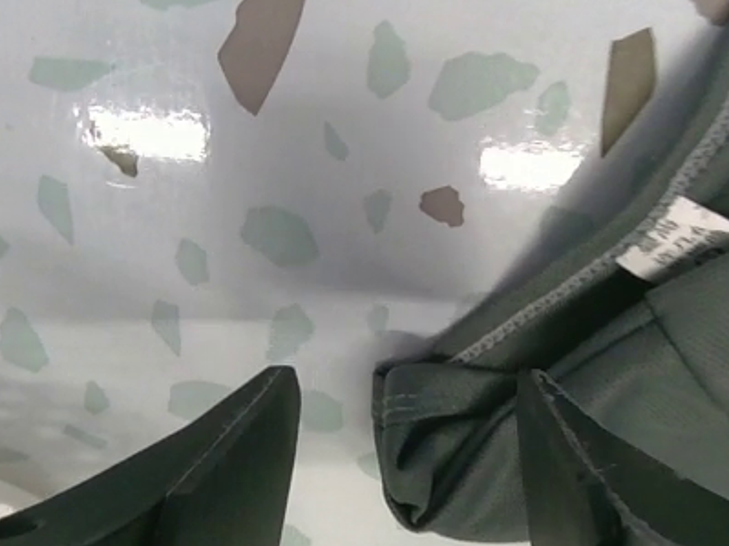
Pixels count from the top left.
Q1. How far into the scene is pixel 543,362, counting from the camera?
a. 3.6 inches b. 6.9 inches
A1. b

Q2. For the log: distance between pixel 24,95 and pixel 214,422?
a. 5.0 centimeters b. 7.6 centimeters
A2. b

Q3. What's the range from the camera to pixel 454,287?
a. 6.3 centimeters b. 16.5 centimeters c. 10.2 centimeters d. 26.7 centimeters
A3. b

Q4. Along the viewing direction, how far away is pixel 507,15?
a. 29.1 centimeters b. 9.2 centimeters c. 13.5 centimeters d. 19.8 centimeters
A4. c

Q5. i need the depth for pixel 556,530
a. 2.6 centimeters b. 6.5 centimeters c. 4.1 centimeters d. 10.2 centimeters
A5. d

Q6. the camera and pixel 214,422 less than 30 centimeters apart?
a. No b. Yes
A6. b

